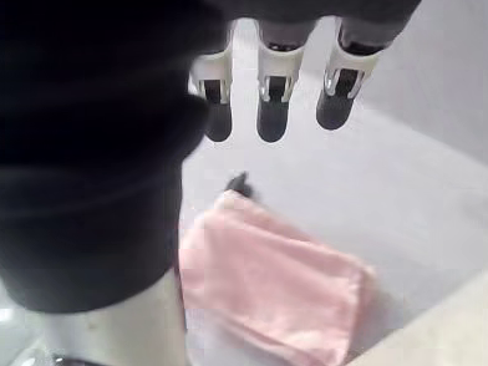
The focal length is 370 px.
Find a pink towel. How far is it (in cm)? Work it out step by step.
Location: (295, 301)
Edge pixels: (185, 236), (353, 329)
Span in pixels = sqrt((353 - 185)^2 + (329 - 236)^2) = 192 px
Physical span ≈ 35.0 cm
Distance from the camera = focal length * physical span / span in pixels = 370 * 35.0 / 192 = 67.4 cm
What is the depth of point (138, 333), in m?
0.07
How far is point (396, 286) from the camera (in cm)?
80.6
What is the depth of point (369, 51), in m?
0.15
